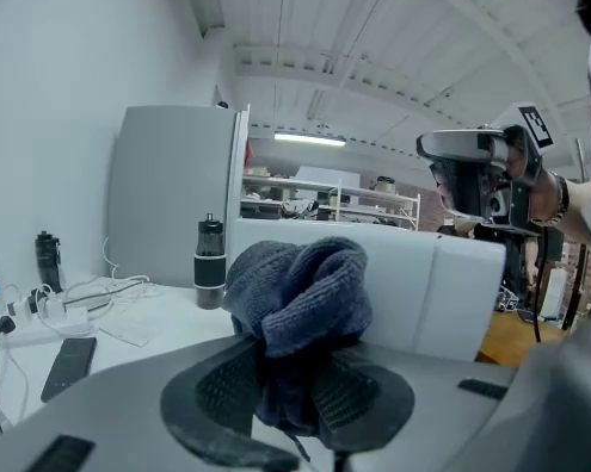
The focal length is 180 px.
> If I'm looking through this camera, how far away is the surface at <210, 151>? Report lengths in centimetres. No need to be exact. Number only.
64
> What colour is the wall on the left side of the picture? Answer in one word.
White
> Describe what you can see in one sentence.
A gripper holds a bunched-up dark blue-grey cloth over a white work surface with bottles, cables and a phone-like object, while a hand holds another device on the right and shelves stand in the background.
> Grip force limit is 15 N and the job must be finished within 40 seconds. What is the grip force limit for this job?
The grip force limit is 15 N.
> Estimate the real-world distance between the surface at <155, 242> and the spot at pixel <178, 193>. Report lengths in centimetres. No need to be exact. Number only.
21
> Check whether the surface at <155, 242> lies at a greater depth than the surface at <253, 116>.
no
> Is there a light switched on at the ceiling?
Yes, a bright strip light.
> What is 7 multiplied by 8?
7 multiplied by 8 is 56.
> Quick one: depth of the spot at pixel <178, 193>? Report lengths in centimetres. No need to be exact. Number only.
61
